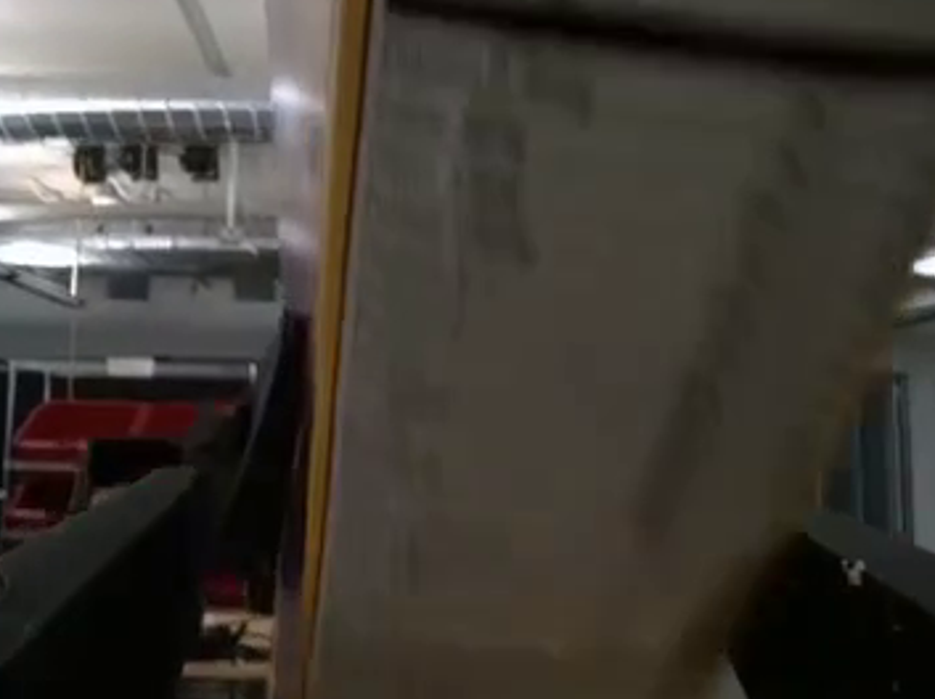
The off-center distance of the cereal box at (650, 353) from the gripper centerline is 12 mm right.
